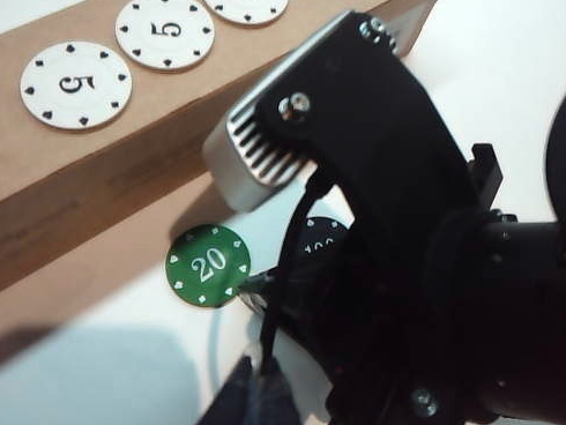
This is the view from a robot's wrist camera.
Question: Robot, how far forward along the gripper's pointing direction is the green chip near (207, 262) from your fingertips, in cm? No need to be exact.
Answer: about 13 centimeters

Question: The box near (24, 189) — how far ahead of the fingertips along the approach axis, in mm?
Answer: about 87 millimeters

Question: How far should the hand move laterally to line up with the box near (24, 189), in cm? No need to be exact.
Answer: 9 centimeters to the left

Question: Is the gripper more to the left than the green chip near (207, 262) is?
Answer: nope

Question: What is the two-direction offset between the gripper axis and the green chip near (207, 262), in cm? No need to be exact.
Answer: 4 centimeters to the left, 8 centimeters down

